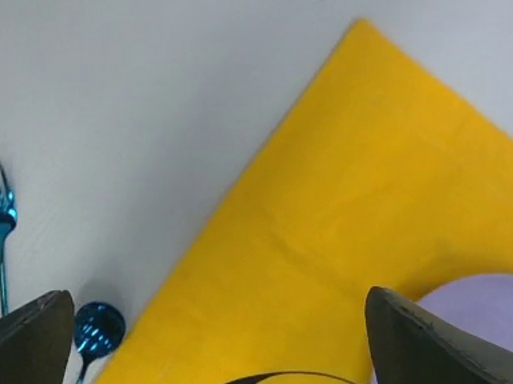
### Determine whether the plate near [509, 329] lies to the right or left of the gripper in image coordinates.
right

### Would the gripper's fingertips pass the plate near [509, 329] on a forward move of 3.6 in? Reply YES or NO.
NO

